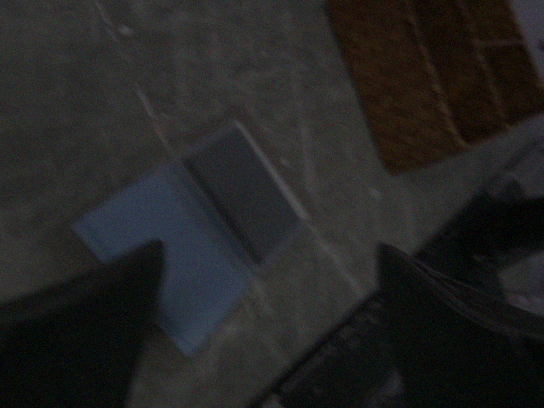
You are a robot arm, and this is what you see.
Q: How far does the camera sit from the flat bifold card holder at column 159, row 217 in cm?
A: 21.4
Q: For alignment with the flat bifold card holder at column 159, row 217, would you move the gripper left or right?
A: left
